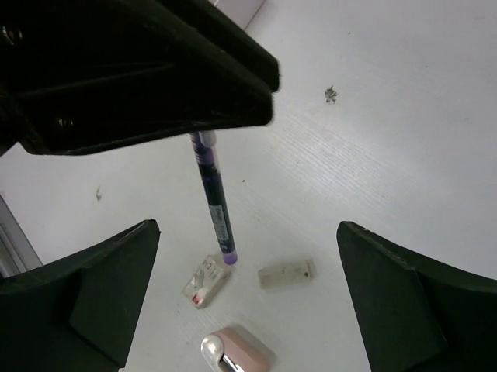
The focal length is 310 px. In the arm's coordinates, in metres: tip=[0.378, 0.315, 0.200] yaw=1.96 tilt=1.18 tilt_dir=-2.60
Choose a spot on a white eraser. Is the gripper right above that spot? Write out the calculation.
White eraser: pixel (287, 274)
Spot straight below the gripper: (312, 254)
Gap right in the image ≈ -0.025 m
Gap up in the image ≈ -0.020 m
Image right, in the arm's axes = (cos(yaw), sin(yaw)) = (cos(1.96), sin(1.96)) = (-0.379, 0.925)
Image up, in the arm's axes = (-sin(yaw), cos(yaw)) = (-0.925, -0.379)
Move = gap right × image right + gap up × image up = -0.025 × (-0.379, 0.925) + (-0.020) × (-0.925, -0.379) = (0.028, -0.016) m
New position = tip + move = (0.378, 0.315) + (0.028, -0.016) = (0.406, 0.299) m
Length of the move = √(0.028² + (-0.016)²) = 0.032 m
Lined up (within 0.02 m)? 0.032 ≥ 0.02, so no
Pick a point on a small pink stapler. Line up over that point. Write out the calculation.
Small pink stapler: pixel (225, 350)
Spot straight below the gripper: (312, 254)
Gap right in the image ≈ -0.088 m
Gap up in the image ≈ -0.094 m
Image right, in the arm's axes = (cos(yaw), sin(yaw)) = (cos(1.96), sin(1.96)) = (-0.379, 0.925)
Image up, in the arm's axes = (-sin(yaw), cos(yaw)) = (-0.925, -0.379)
Move = gap right × image right + gap up × image up = -0.088 × (-0.379, 0.925) + (-0.094) × (-0.925, -0.379) = (0.120, -0.046) m
New position = tip + move = (0.378, 0.315) + (0.120, -0.046) = (0.498, 0.269) m
Length of the move = √(0.120² + (-0.046)²) = 0.129 m
Already lined up (within 0.02 m)? 0.129 ≥ 0.02, so no
